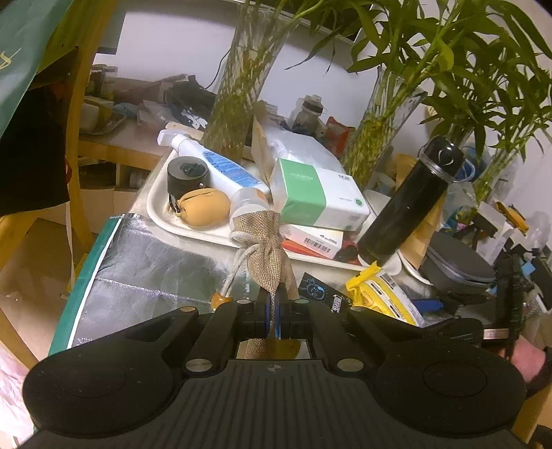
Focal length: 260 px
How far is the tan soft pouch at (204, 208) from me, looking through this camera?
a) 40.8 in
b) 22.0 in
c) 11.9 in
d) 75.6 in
c) 11.9 in
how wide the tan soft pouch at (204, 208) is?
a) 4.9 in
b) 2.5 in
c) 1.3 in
b) 2.5 in
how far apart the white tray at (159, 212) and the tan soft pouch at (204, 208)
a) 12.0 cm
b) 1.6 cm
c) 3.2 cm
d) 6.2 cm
d) 6.2 cm
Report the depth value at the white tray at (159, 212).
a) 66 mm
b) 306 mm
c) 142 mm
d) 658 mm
b) 306 mm
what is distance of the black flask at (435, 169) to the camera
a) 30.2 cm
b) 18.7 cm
a) 30.2 cm
